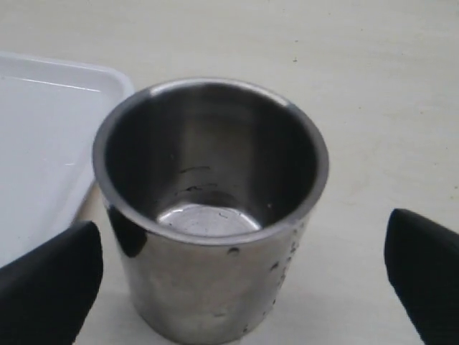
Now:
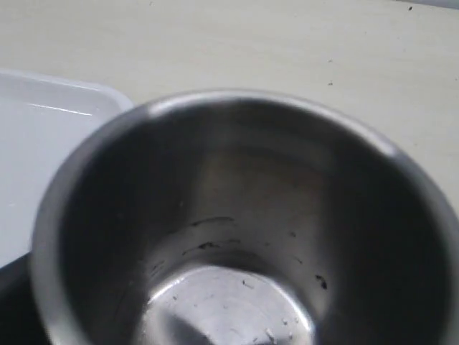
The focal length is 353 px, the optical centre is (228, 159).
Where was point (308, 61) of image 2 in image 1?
[277, 40]
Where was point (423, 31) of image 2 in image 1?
[379, 8]
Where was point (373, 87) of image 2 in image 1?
[329, 60]
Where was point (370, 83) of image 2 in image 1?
[327, 56]
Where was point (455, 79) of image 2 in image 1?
[400, 51]
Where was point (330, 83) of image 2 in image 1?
[294, 58]
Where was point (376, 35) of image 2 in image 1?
[337, 14]
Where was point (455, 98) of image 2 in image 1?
[397, 67]
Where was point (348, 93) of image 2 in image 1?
[309, 66]
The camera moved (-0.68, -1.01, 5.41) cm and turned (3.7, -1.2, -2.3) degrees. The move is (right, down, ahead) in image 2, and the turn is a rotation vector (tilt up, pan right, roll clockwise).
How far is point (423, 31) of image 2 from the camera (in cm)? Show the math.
Same point in image 1: (379, 8)
Lens distortion: small
With the camera's turn undone = (379, 8) rotated by (-3.7, 1.2, 2.3) degrees = (389, 39)
Disparity in x = 389 - 423 = -34 px
Pixels from centre = 389 - 228 = 161 px
Depth = (focal length * move right - pixels from centre * move ahead) / disparity = (353 * (-0.68) - 161 * 5.41) / (-34) = (-240.04 - 871.01) / (-34) = -1111.05 / (-34) = 32.7 cm
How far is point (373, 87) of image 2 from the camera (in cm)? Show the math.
Same point in image 1: (329, 60)
Lens distortion: small
With the camera's turn undone = (329, 60) rotated by (-3.7, 1.2, 2.3) degrees = (339, 88)
Disparity in x = 339 - 373 = -34 px
Pixels from centre = 339 - 228 = 111 px
Depth = (focal length * move right - pixels from centre * move ahead) / disparity = (353 * (-0.68) - 111 * 5.41) / (-34) = (-240.04 - 600.51) / (-34) = -840.55 / (-34) = 24.7 cm
